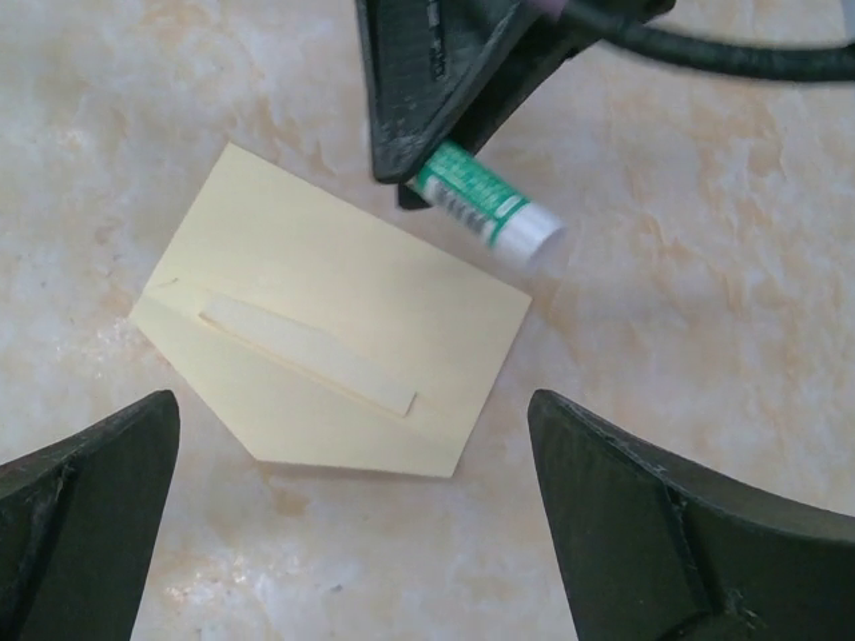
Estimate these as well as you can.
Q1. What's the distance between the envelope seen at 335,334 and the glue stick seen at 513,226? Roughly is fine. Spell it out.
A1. Two hundred five millimetres

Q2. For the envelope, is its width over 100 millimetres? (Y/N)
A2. Y

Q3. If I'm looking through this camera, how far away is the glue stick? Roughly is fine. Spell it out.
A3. One hundred seventy-one millimetres

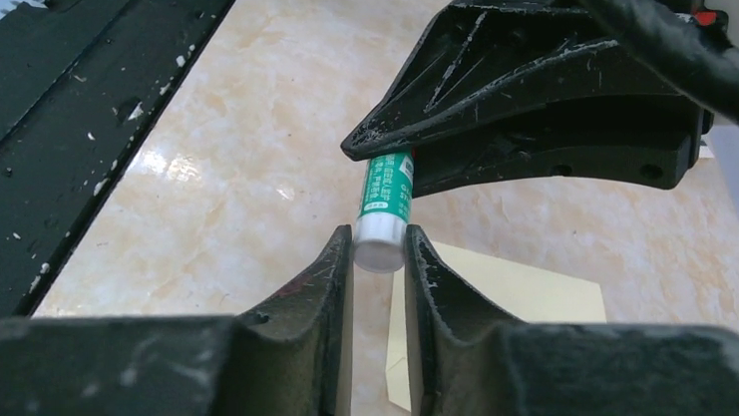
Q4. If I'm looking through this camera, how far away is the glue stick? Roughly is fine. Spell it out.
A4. One hundred sixty millimetres

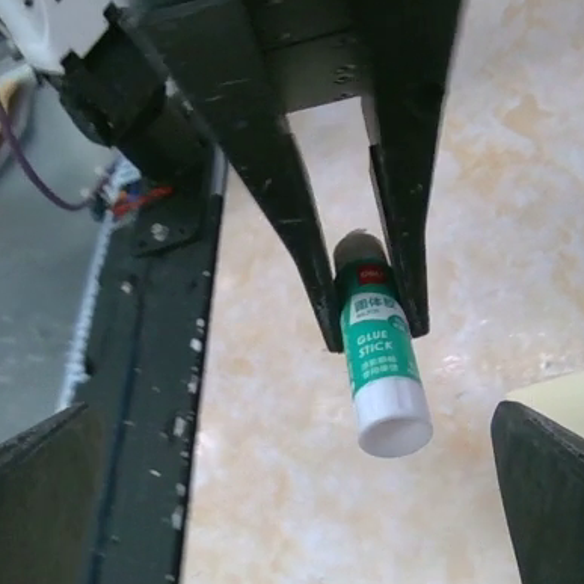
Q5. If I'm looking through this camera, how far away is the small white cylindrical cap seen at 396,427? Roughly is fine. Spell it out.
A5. One hundred sixty-three millimetres

